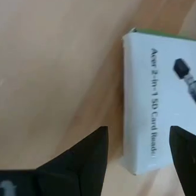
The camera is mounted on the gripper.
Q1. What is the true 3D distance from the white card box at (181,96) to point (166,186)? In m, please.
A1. 0.073

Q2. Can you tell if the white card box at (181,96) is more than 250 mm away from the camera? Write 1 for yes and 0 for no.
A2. 0

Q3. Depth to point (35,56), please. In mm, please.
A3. 105

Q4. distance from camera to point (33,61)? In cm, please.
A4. 10.5

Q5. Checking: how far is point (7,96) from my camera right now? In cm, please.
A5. 10.2

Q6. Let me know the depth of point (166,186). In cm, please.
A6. 14.5

